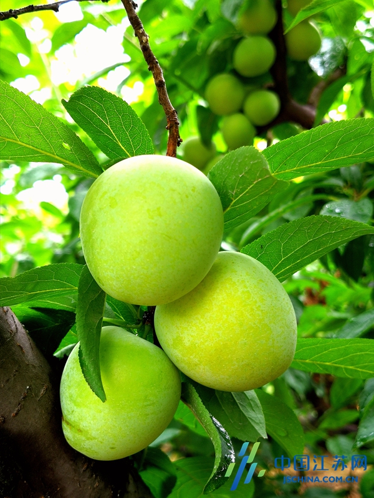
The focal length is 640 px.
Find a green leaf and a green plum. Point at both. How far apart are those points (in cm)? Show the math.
Green leaf: at (90, 330), depth ≈ 22.3 cm
Green plum: at (150, 229), depth ≈ 20.6 cm
Gap in the image plane ≈ 4.1 cm
Depth gap = 22.3 - 20.6 = 1.7 cm
Total distance = sqrt(gap in the image plane^2 + depth gap^2) = sqrt(4.1^2 + 1.7^2) = 4.4 cm
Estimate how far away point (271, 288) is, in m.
0.234
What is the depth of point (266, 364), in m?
0.230
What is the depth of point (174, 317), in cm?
23.5
